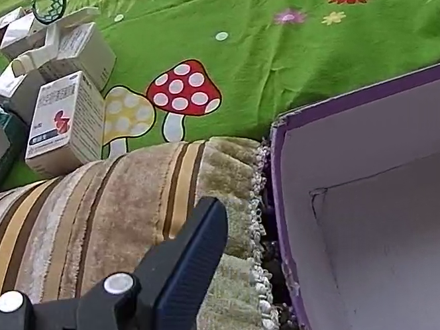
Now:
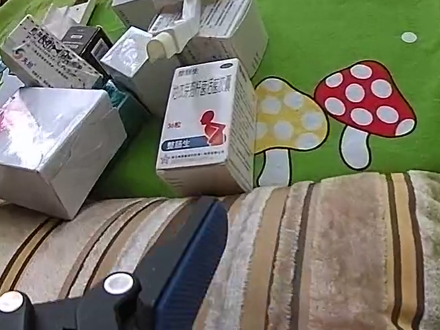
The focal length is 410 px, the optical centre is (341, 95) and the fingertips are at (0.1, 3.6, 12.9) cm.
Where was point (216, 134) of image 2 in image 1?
[63, 125]
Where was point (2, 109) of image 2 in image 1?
out of view
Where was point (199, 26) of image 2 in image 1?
[57, 52]
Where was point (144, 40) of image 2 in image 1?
[13, 64]
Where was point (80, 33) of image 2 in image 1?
out of view
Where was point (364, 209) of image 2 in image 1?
[155, 159]
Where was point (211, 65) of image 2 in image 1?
[64, 79]
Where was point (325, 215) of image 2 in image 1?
[124, 165]
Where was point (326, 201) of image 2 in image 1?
[129, 157]
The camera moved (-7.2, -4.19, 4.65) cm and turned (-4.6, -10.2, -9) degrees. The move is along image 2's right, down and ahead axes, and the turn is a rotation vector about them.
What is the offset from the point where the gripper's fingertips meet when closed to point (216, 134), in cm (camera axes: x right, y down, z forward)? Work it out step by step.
In image 1: (63, 125)
Lens distortion: large, but it has little effect on this depth
With the camera's turn undone = (63, 125) rotated by (4.6, 10.2, 9) degrees = (160, 56)
Shift in y = 56 - 134 = -78 px
Pixels from centre = 56 - 95 = -39 px
Depth = (focal length · move down - pixels from centre · move ahead) / shift = (410 · (-4.19) - (-39) · 4.65) / (-78) = (-1717.9 - (-181.35)) / (-78) = -1536.55 / (-78) = 19.7 cm
Right of the camera ≈ -6.3 cm
Down from the camera ≈ 1.9 cm
Offset = (right, down, depth) - fingertips = (-6.3, 1.9, 19.7) - (0.1, 3.6, 12.9) = (-6.4, -1.7, 6.8) cm
Would the fingertips close on that exact spot? no
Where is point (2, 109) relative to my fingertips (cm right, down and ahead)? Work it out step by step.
In image 1: out of view, so can't triangulate
Depth by eye ≈ 18.7 cm
Right of the camera ≈ -20.8 cm
Down from the camera ≈ 0.8 cm
Offset = (right, down, depth) - fingertips = (-20.8, 0.8, 18.7) - (0.1, 3.6, 12.9) = (-20.9, -2.8, 5.8) cm
Would the fingertips close on that exact spot? no
